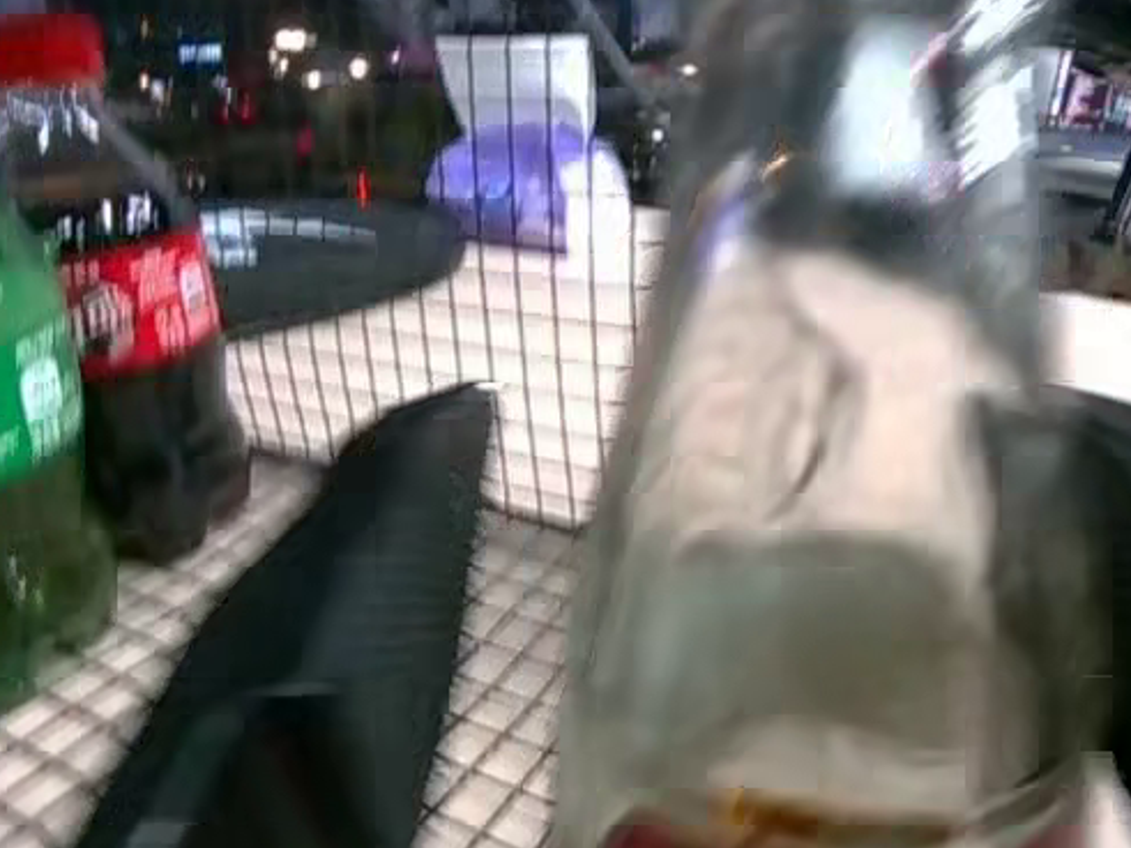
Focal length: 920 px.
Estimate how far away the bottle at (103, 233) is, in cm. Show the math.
Real span ≈ 15.6 cm
Opposite edges: (30, 17), (205, 530)
Span in pixels = sqrt((205 - 30)^2 + (530 - 17)^2) = 542 px
Depth = focal length * real span / span in pixels = 920 * 15.6 / 542 = 26.5 cm
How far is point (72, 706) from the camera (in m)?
0.226
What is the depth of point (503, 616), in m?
0.263
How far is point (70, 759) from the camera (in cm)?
21.0
